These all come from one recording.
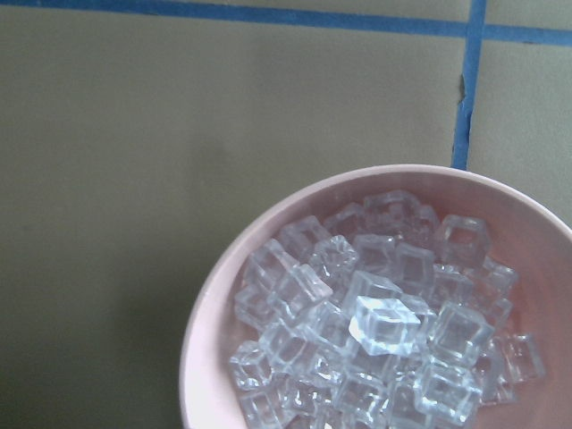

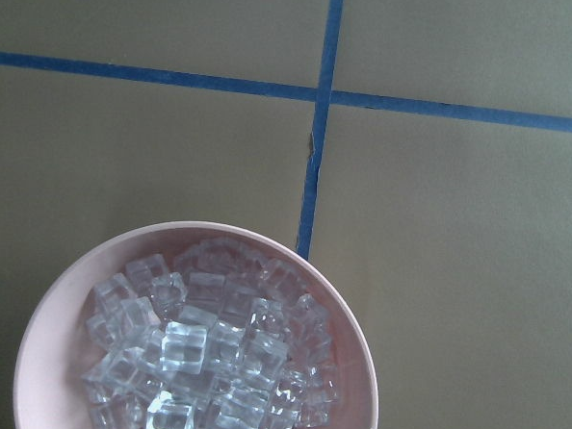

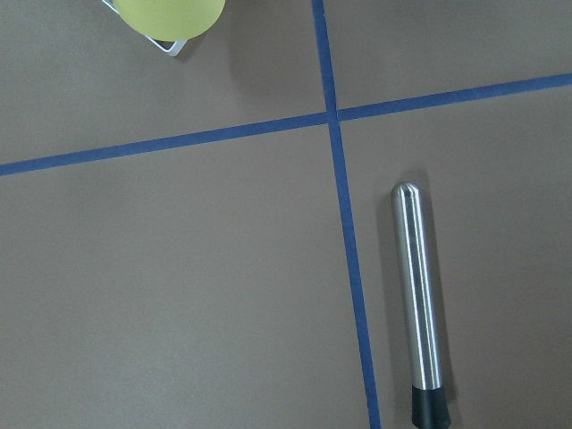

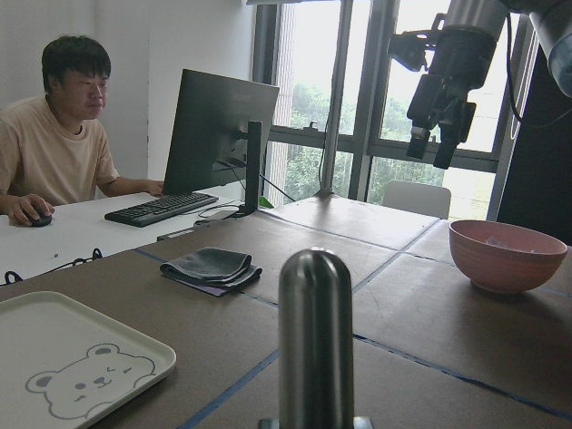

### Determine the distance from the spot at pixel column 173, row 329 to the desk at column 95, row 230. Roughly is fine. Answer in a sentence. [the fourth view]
I get 78 centimeters.

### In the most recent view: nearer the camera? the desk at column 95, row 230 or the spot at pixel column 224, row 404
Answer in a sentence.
The nearer one is the spot at pixel column 224, row 404.

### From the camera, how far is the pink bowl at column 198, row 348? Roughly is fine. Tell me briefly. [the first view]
Maybe 20 centimeters.

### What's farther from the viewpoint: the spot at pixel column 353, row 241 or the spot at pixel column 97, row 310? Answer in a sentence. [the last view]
That's the spot at pixel column 353, row 241.

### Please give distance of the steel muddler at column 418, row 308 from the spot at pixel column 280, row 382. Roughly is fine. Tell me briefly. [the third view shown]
Estimated: 14 centimeters.

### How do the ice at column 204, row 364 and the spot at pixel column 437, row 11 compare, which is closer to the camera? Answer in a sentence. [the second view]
The ice at column 204, row 364 is closer to the camera.

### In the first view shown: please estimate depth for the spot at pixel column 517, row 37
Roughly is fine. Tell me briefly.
27 centimeters, roughly.

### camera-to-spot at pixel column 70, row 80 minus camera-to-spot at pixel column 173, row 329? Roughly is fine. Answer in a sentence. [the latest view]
The spot at pixel column 70, row 80 sits 92 centimeters further back.

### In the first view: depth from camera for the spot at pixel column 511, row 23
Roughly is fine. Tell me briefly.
About 27 centimeters from the camera.

